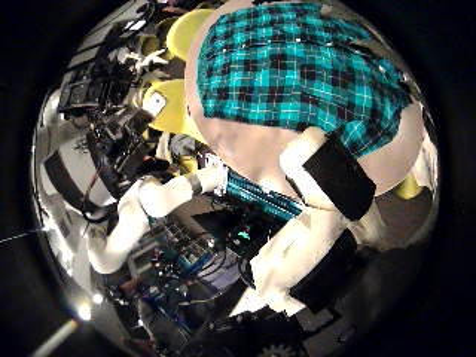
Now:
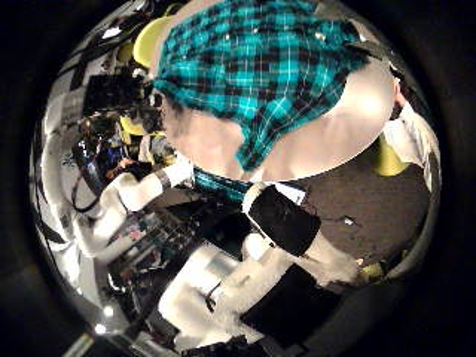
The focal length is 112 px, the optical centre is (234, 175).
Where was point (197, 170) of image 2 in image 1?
[231, 177]
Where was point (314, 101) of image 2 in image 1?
[383, 132]
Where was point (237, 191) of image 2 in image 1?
[279, 206]
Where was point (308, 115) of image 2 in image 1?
[378, 143]
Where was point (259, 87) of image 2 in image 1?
[340, 103]
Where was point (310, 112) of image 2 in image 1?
[379, 140]
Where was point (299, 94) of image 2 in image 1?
[374, 122]
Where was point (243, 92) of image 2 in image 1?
[322, 104]
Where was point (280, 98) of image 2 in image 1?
[358, 121]
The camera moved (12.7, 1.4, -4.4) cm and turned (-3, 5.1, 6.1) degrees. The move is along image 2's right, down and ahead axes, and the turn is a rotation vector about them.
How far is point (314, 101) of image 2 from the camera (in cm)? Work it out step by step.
In image 1: (383, 132)
Lens distortion: too large to triangulate
Depth ≈ 14.9 cm
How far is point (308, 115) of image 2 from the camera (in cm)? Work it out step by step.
In image 1: (378, 143)
Lens distortion: too large to triangulate
Depth ≈ 16.8 cm
